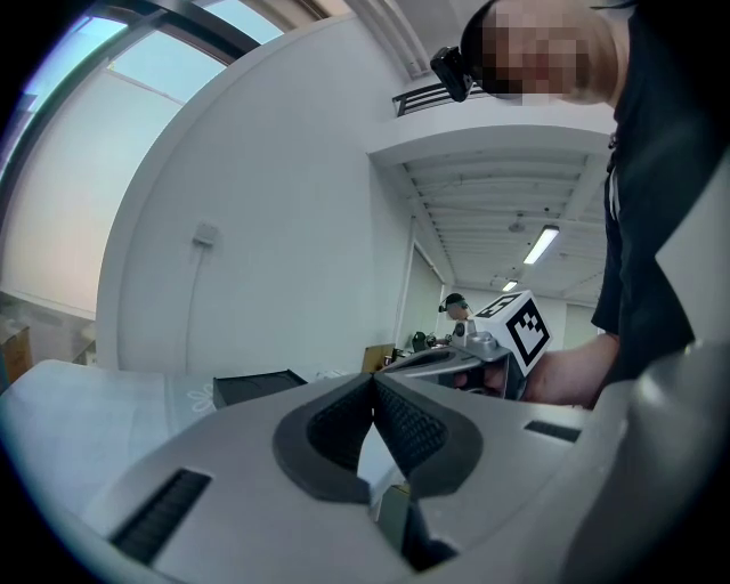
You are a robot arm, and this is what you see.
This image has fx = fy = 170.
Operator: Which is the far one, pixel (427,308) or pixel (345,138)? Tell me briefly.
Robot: Pixel (427,308) sits farther back.
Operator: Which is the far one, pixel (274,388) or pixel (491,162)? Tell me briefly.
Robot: Pixel (491,162) sits farther back.
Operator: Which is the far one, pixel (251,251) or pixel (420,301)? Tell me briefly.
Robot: Pixel (420,301) sits farther back.
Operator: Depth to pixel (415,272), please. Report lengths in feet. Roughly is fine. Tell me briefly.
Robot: Maybe 9 ft.
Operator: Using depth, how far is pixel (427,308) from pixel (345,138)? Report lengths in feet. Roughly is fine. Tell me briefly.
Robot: I get 11 ft.
